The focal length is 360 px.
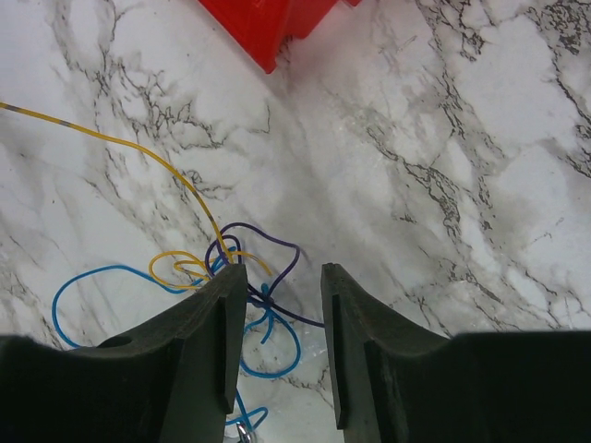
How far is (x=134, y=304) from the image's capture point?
21.0 centimetres

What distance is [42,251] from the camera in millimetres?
221

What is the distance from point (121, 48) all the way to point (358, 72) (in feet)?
0.44

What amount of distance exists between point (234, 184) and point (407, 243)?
0.310 ft

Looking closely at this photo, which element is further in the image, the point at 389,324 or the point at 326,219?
the point at 326,219

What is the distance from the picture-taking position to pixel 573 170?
0.528 ft

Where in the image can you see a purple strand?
[283,243]

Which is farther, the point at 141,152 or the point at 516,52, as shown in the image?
the point at 141,152

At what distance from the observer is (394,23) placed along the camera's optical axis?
0.17 m

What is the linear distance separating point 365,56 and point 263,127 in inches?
2.40

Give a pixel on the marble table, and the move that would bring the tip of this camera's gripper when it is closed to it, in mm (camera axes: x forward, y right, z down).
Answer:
(443, 185), offset (23, 76, -38)

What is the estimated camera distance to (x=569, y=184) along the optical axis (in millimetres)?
162

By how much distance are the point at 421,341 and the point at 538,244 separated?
0.429ft

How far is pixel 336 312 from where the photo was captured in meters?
0.11

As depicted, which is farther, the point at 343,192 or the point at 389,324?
the point at 343,192

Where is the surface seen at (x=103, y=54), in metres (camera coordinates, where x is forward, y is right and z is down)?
(0.205, -0.111, -0.096)

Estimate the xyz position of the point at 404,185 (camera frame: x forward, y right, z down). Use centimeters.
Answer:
(17.6, 5.2, -1.8)

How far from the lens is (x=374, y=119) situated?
0.18 m

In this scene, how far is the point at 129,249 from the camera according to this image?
0.685 ft

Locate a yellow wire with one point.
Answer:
(139, 149)
